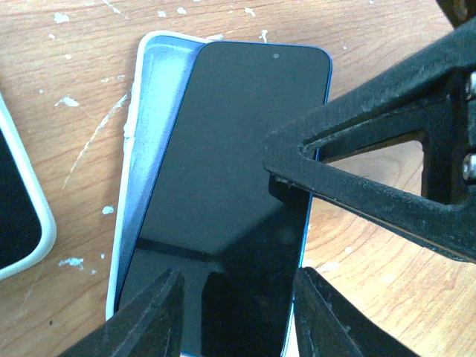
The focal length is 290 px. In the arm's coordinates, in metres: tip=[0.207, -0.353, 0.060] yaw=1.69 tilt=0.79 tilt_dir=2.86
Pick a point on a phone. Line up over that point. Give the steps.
Phone: pixel (213, 223)
Spot straight below the gripper: (222, 282)
Offset right in the picture: about -0.002 m
Offset up in the picture: about 0.023 m
Picture right, in the arm's axes = (cos(yaw), sin(yaw)) = (cos(1.69), sin(1.69)) = (-0.119, 0.993)
Picture up, in the arm's axes = (-sin(yaw), cos(yaw)) = (-0.993, -0.119)
Move = offset right * picture right + offset up * picture up = -0.002 * (-0.119, 0.993) + 0.023 * (-0.993, -0.119) = (-0.023, -0.005) m
Target = tip + move = (0.207, -0.353) + (-0.023, -0.005) = (0.184, -0.358) m
Length of the move = sqrt((-0.023)^2 + (-0.005)^2) = 0.024 m
Lined up to begin with (within 0.02 m)? 0.024 >= 0.02, so no
